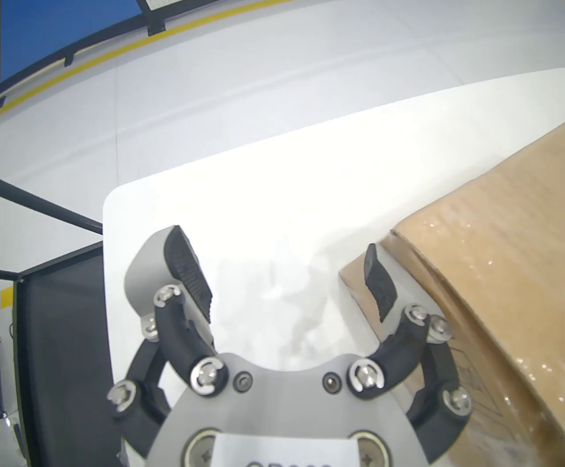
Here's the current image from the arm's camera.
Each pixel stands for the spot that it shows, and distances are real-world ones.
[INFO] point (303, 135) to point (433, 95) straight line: 217 millimeters
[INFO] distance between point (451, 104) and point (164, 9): 2216 millimeters
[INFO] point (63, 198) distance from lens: 1083 millimeters
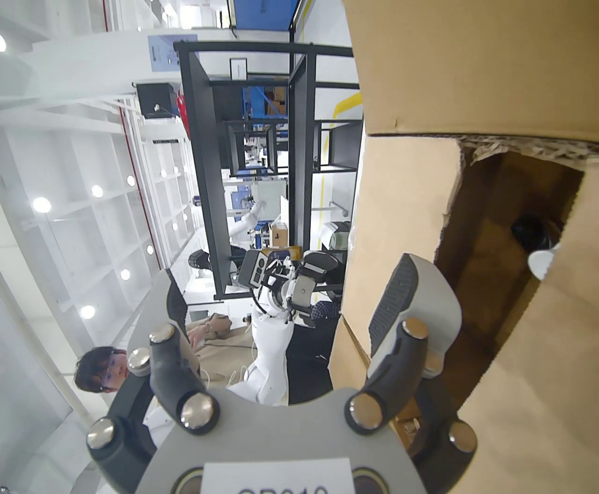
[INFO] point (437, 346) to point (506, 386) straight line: 66 millimeters
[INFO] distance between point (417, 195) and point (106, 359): 1183 millimeters
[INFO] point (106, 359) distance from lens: 861 millimeters
